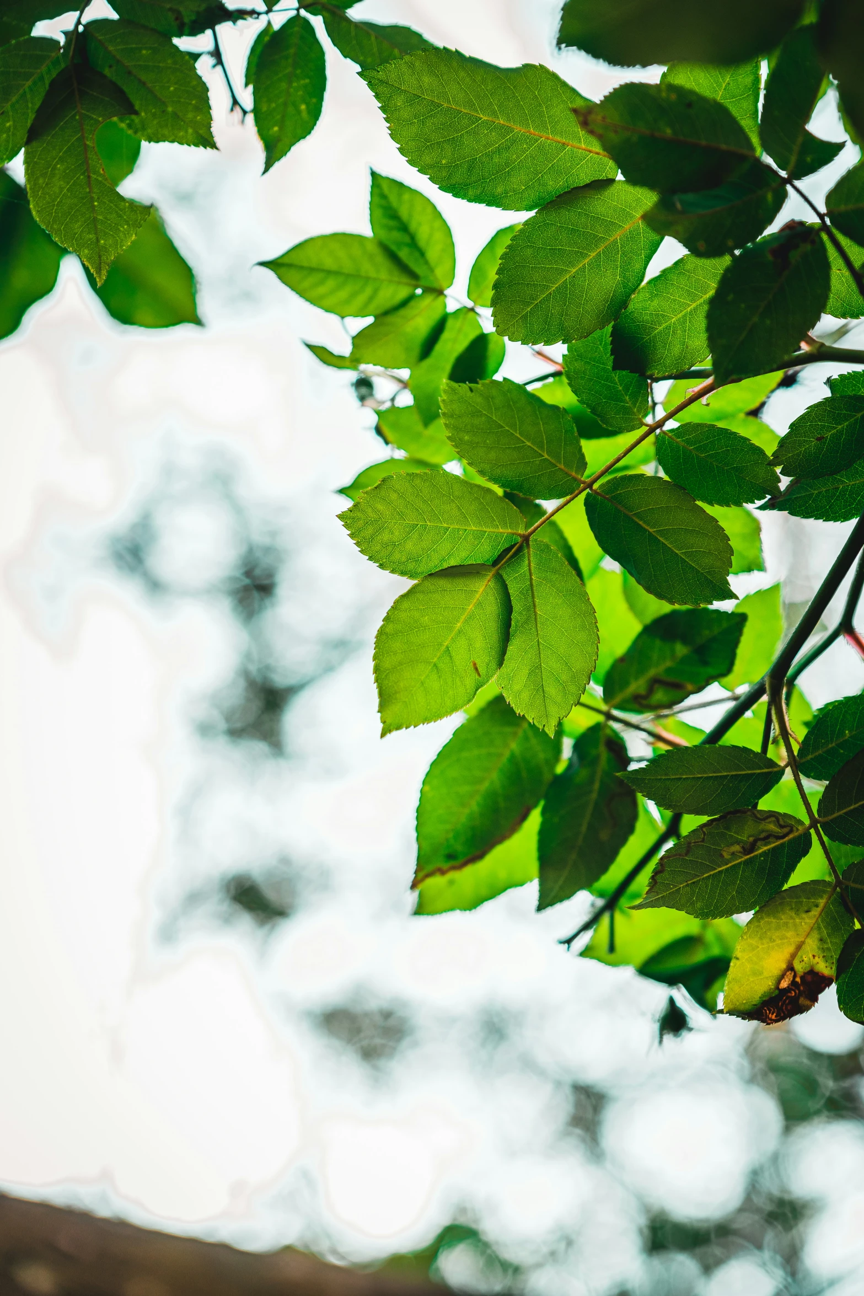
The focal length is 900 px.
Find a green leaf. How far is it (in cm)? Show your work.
Position in the image: (487, 127)
Edges: (365, 78), (614, 174)
Size in pixels = sqrt((614 - 365)^2 + (174 - 78)^2) = 267 px
True size: about 5.5 cm
Distance from the camera = focal length * true size / size in pixels = 900 * 5.5 / 267 = 18.5 cm
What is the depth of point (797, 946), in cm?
19.1
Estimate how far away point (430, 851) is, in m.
0.235
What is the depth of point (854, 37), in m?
0.157
